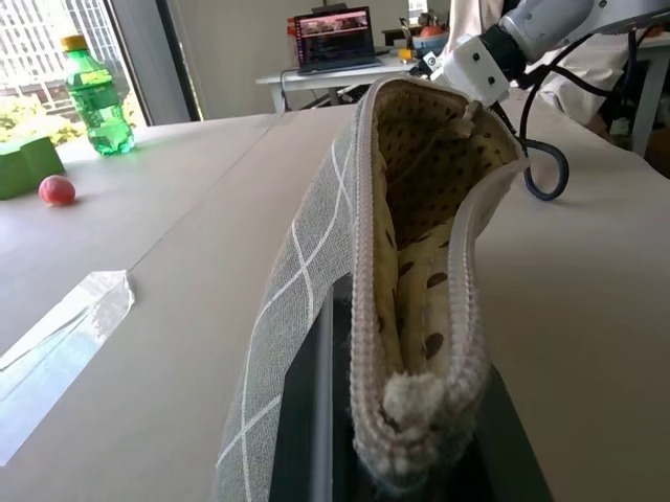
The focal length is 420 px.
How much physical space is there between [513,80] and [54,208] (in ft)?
1.587

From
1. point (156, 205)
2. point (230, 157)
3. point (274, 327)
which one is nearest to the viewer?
point (274, 327)

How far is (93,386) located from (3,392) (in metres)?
0.051

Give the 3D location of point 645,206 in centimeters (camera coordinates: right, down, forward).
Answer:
(20.0, -3.1, 26.3)

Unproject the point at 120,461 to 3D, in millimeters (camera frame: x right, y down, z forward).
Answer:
(-85, 82, 160)

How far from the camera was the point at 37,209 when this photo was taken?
18.16 inches

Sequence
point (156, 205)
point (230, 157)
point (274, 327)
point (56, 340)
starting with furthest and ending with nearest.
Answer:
point (230, 157)
point (156, 205)
point (56, 340)
point (274, 327)

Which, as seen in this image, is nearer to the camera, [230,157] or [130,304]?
[130,304]

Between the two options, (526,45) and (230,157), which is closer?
(526,45)

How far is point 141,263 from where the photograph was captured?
0.990 feet

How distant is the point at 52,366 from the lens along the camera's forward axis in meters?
0.215

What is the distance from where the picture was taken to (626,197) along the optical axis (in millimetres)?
277

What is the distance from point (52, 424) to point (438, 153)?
0.657ft

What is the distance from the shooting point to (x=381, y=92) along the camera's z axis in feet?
0.379

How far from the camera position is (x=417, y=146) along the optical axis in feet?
0.468

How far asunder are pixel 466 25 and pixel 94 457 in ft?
3.441

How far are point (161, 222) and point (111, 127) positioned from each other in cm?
35.3

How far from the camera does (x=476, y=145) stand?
0.137m

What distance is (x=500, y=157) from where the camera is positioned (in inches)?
5.38

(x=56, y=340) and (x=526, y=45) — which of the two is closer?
(x=56, y=340)

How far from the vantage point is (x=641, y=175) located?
0.995 ft

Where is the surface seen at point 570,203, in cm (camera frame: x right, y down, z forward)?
(16.0, -3.5, 28.1)

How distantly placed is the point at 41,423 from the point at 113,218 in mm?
251
